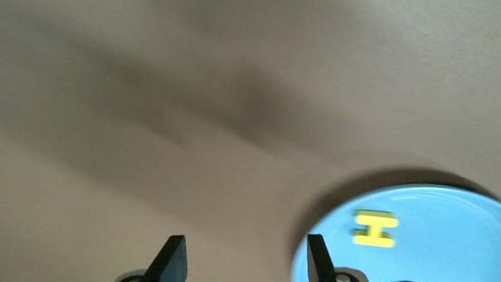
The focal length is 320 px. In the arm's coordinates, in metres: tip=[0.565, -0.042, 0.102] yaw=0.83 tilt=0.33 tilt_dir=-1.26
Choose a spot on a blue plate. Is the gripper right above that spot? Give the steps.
Blue plate: pixel (448, 269)
Where the gripper would land: (274, 153)
Offset right in the picture ≈ 0.151 m
Offset up in the picture ≈ -0.100 m
Picture right, in the arm's axes = (cos(yaw), sin(yaw)) = (cos(0.83), sin(0.83)) = (0.675, 0.738)
Picture up, in the arm's axes = (-sin(yaw), cos(yaw)) = (-0.738, 0.675)
Move = offset right * picture right + offset up * picture up = 0.151 * (0.675, 0.738) + (-0.100) * (-0.738, 0.675) = (0.176, 0.044) m
New position = tip + move = (0.565, -0.042) + (0.176, 0.044) = (0.741, 0.002) m
Length of the move = sqrt(0.176^2 + 0.044^2) = 0.181 m
Lined up (within 0.02 m)? 0.181 >= 0.02, so no
